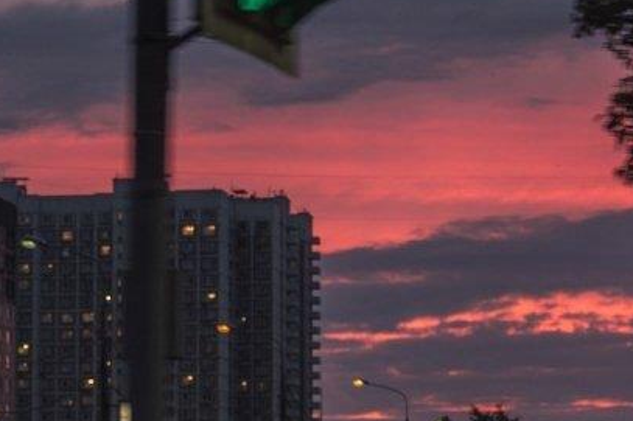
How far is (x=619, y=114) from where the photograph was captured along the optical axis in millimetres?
20335

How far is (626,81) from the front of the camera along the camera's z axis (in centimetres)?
2050

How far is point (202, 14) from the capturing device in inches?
283

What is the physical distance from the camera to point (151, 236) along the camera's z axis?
298 inches

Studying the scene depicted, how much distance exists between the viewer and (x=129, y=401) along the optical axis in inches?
298

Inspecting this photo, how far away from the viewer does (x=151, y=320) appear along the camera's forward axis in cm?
751

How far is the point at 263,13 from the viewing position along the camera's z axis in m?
7.25

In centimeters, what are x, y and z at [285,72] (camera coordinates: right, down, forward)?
(-12, -54, 772)

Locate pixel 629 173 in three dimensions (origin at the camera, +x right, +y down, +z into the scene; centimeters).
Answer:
(315, -38, 1995)

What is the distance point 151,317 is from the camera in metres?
7.51

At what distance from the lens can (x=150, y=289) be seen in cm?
749

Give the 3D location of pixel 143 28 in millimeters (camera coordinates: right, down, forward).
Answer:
(-665, -701, 7676)
